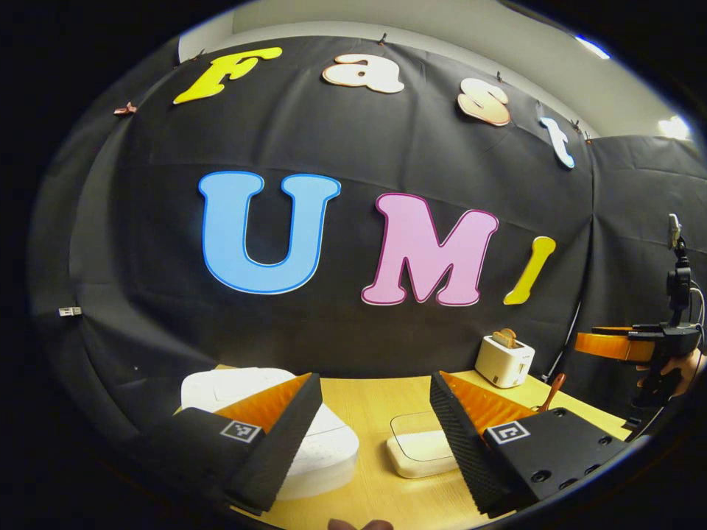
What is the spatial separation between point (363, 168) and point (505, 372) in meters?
0.814

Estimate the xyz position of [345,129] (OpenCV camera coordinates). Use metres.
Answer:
(-0.028, -0.370, 0.479)

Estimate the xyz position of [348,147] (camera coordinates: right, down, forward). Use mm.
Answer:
(-18, -312, 489)

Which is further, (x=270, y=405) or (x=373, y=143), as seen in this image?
(x=373, y=143)

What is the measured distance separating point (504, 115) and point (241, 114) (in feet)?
2.549

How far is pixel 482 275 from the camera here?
0.594 metres

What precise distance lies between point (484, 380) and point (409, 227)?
2.225 ft

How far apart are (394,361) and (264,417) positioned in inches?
24.58

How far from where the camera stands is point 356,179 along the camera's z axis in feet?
1.660

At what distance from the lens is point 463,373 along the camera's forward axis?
0.716 m

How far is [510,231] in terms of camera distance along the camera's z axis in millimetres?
574

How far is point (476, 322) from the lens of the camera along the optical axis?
2.095 ft

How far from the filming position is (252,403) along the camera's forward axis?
0.095 m

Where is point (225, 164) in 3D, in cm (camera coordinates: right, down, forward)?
(-30.6, -26.5, 44.7)

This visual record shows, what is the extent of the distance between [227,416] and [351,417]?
1.796 ft

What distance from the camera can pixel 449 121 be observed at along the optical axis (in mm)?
497

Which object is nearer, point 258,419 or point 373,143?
point 258,419

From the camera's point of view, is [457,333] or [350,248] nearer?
[350,248]

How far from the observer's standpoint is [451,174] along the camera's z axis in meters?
0.525

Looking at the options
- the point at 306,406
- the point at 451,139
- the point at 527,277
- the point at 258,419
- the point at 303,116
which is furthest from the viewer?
the point at 527,277

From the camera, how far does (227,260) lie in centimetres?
49.5

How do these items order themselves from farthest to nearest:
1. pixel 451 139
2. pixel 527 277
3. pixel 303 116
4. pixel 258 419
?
pixel 527 277 → pixel 451 139 → pixel 303 116 → pixel 258 419

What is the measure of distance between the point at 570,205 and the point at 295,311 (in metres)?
1.013
